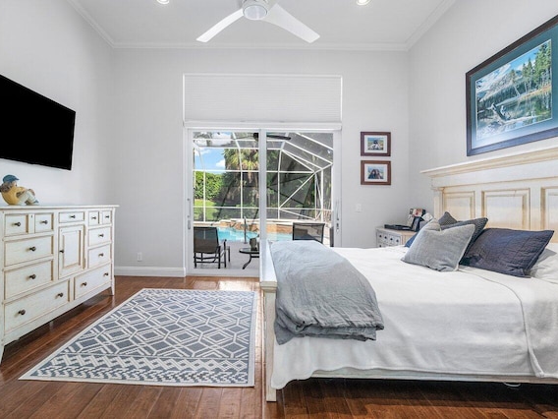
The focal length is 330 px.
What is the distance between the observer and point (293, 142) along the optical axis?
4.80 m

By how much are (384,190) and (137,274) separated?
12.1 ft

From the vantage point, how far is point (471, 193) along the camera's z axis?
301 centimetres

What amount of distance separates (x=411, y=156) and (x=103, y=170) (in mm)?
4192

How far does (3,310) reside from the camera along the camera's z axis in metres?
2.17

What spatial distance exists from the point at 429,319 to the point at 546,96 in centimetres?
188

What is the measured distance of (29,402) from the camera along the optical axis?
1797mm

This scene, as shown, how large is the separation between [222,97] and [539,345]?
14.2 ft

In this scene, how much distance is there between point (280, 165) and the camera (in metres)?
4.80

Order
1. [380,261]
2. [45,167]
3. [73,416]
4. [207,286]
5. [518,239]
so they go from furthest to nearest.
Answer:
[207,286] > [45,167] > [380,261] > [518,239] > [73,416]

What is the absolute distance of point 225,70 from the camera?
15.2 ft

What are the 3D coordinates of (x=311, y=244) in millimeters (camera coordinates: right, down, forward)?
(297, 313, 2953)

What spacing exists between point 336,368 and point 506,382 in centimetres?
93

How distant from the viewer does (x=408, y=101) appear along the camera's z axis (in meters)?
4.62

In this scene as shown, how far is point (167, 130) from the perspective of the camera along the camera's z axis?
468 centimetres

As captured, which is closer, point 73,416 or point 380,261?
point 73,416

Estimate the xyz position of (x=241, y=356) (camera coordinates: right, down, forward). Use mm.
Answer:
(-260, 1015, 2286)

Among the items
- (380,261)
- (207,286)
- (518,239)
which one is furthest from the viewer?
(207,286)

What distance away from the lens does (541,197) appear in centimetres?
225

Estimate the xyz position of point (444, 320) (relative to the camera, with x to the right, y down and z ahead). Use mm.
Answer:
(866, 578, 1704)

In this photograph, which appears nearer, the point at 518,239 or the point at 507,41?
the point at 518,239

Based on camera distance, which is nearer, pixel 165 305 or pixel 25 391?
pixel 25 391

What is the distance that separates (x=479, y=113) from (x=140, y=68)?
14.0ft
